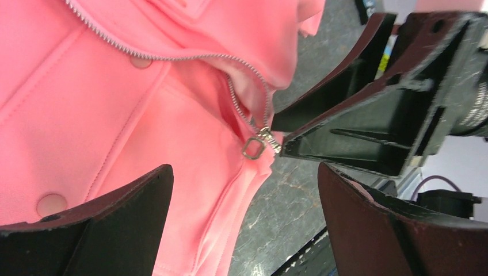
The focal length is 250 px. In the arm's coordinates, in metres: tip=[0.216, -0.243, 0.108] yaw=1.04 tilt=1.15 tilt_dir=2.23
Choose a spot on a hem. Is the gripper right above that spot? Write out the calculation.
Hem: at (244, 172)
Going straight down, the gripper lands at: (177, 171)
Offset right in the picture: about 0.066 m
Offset up in the picture: about -0.002 m
Picture right, in the arm's axes = (cos(yaw), sin(yaw)) = (cos(1.04), sin(1.04)) = (0.506, 0.862)
Picture up, in the arm's axes = (-sin(yaw), cos(yaw)) = (-0.862, 0.506)
Move = offset right * picture right + offset up * picture up = 0.066 * (0.506, 0.862) + (-0.002) * (-0.862, 0.506) = (0.035, 0.056) m
Target = tip + move = (0.216, -0.243) + (0.035, 0.056) = (0.251, -0.187) m
Length of the move = sqrt(0.035^2 + 0.056^2) = 0.066 m
Lined up (within 0.02 m)? 0.066 >= 0.02, so no
